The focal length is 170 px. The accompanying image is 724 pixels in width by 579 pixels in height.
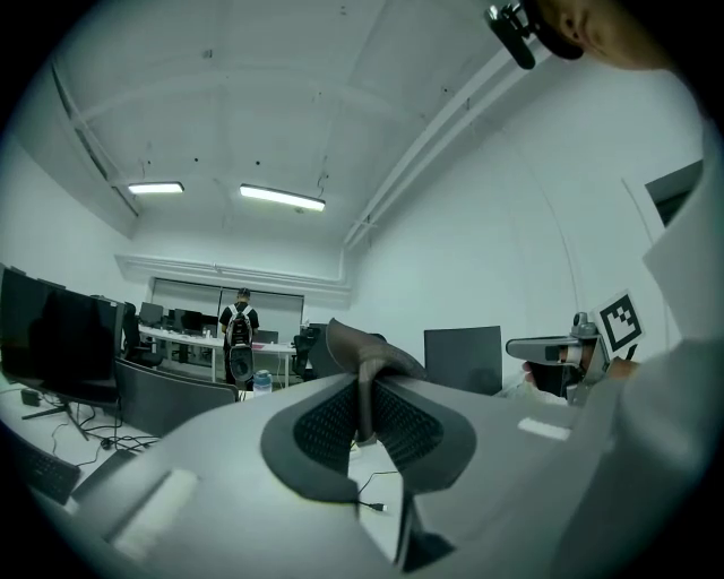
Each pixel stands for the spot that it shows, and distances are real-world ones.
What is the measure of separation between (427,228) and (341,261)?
190.1 centimetres

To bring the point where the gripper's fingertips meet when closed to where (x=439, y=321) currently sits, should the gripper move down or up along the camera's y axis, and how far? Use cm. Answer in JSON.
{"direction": "down", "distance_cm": 27.9}

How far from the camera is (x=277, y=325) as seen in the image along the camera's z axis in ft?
11.123

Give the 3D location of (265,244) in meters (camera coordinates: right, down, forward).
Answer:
(-2.042, -0.904, 3.264)

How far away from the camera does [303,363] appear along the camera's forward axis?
8.359ft

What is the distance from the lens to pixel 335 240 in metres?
3.892

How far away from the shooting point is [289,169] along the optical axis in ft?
7.258

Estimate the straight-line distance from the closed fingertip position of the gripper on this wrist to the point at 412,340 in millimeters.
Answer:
1924

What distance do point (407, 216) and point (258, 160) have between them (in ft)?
7.873

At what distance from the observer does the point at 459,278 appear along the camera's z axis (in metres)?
1.391

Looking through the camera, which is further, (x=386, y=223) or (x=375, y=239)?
(x=375, y=239)

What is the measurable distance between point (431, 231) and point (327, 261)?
2497mm

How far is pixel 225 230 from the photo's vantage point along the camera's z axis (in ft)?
9.714

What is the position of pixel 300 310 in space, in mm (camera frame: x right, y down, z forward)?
(-1365, 511, 3632)

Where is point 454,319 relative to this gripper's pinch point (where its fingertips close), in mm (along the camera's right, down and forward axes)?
(814, 232, 1283)

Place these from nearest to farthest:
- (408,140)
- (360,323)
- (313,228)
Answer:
(408,140) < (360,323) < (313,228)

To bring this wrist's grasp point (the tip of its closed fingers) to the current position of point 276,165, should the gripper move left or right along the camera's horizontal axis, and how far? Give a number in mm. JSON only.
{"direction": "left", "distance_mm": 1314}

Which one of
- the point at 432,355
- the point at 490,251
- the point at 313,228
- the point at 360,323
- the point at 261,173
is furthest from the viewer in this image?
the point at 313,228

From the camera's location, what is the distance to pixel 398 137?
176.3cm

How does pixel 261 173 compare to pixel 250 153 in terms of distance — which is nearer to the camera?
pixel 250 153

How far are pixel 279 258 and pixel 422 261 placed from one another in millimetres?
2850

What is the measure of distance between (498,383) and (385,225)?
106.39 inches

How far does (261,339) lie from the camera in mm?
2918

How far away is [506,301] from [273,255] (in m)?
3.775

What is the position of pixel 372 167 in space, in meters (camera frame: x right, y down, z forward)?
(0.165, -1.817, 2.267)

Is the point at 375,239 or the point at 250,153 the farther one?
the point at 375,239

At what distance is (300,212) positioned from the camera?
99.78 inches
